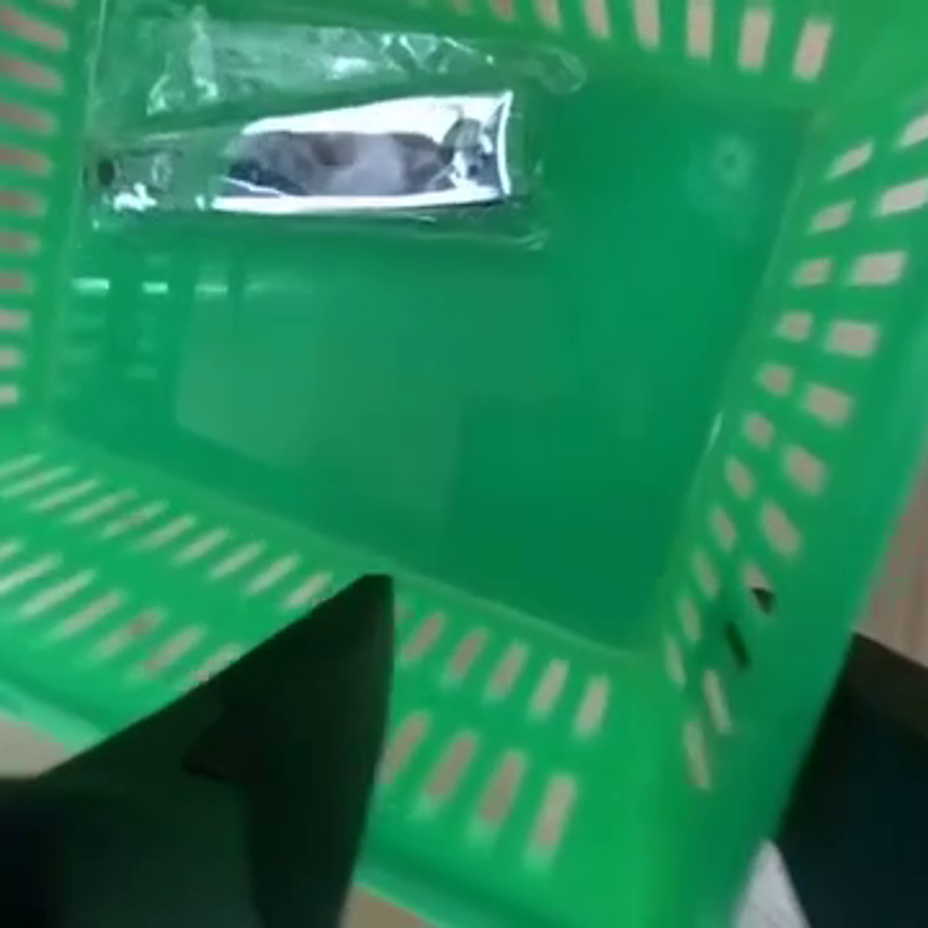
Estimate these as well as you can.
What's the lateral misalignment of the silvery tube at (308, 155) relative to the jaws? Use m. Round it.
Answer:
0.04 to the left
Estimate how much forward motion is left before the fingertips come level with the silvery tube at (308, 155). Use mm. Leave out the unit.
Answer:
50
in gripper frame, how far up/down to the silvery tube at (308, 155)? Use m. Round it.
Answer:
0.06 up
